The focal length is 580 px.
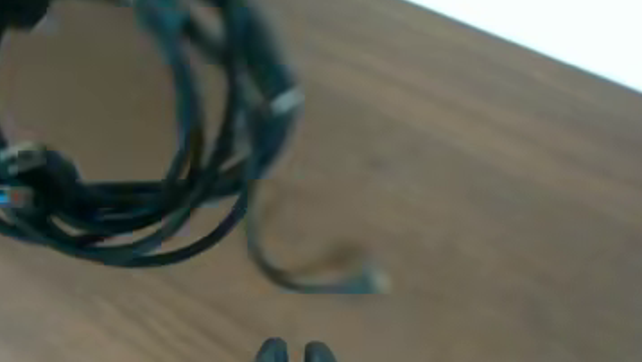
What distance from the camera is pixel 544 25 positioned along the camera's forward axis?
1.856 ft

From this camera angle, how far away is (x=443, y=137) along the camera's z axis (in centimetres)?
52.8

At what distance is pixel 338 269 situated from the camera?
0.457 metres

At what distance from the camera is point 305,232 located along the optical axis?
471 mm

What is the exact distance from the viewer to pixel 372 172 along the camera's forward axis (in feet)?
1.655

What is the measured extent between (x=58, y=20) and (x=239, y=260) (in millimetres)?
327

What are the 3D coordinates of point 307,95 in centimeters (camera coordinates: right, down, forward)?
(-1.3, -8.0, 54.4)

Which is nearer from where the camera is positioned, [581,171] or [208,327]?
[208,327]

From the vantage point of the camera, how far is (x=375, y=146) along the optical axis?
1.703 feet

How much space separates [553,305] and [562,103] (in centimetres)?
20.4

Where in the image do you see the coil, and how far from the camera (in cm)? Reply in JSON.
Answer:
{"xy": [90, 142], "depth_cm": 50.3}

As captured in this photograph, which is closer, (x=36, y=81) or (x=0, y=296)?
(x=0, y=296)

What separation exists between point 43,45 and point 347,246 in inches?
14.13

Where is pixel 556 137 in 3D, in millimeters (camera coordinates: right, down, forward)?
(214, -40, 535)

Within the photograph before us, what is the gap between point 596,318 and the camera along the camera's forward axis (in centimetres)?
44.9

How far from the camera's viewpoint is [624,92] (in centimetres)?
56.7

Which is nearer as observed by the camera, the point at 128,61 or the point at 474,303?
the point at 474,303

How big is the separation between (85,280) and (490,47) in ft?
1.425
